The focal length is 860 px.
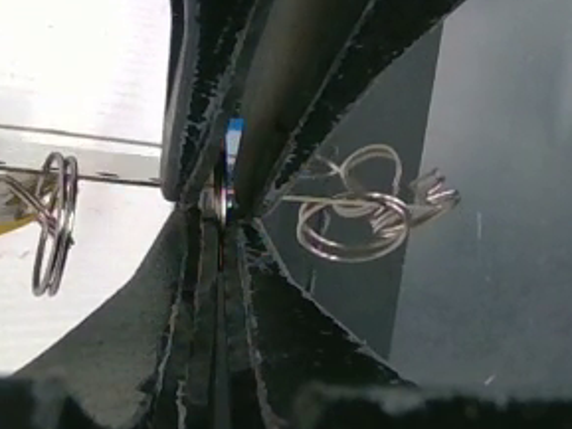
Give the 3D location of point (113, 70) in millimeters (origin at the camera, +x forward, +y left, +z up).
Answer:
(371, 76, 64)

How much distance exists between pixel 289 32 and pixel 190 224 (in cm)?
3.4

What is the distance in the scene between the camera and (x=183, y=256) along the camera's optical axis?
0.383 ft

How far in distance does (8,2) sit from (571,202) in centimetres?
41.0

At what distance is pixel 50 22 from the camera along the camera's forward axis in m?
0.349

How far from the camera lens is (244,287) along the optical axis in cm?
10.5

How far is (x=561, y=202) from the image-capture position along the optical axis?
0.592 meters

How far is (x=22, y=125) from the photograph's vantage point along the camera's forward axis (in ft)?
1.149

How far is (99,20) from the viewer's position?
0.363m

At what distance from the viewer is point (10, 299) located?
14.19 inches

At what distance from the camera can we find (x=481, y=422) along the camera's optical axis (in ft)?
0.112

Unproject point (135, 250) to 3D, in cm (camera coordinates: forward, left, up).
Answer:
(39.4, 7.0, -1.6)

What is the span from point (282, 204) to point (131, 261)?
89mm

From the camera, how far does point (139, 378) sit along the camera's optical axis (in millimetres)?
77

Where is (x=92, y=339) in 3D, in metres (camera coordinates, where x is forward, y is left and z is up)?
(0.089, 0.020, -0.013)

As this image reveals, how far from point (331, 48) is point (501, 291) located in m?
0.482
